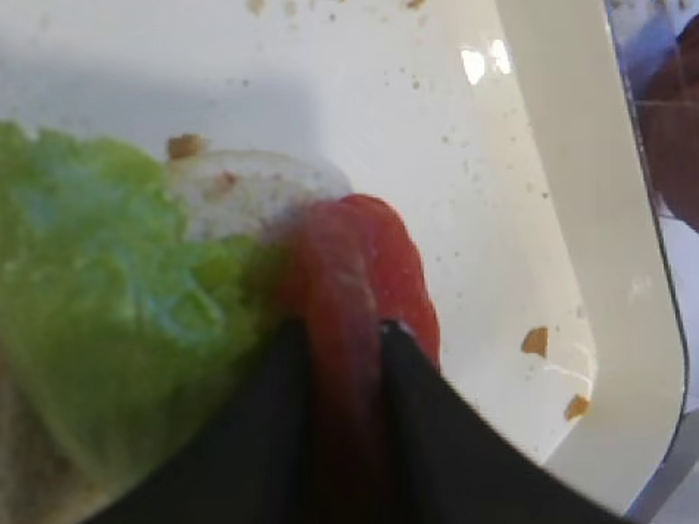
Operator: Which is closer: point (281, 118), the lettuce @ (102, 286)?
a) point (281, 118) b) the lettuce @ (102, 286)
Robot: b)
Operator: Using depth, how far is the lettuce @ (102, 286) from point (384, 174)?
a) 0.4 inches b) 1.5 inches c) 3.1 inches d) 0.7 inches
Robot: c)
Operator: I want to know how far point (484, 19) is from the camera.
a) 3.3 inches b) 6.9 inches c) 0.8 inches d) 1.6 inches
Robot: b)
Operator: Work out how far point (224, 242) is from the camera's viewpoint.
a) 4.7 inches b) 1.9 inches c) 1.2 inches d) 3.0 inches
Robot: a)
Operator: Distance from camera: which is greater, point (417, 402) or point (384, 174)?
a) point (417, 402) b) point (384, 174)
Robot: b)
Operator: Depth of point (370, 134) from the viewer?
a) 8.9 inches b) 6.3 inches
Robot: b)
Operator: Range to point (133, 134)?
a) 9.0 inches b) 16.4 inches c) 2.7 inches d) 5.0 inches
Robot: d)
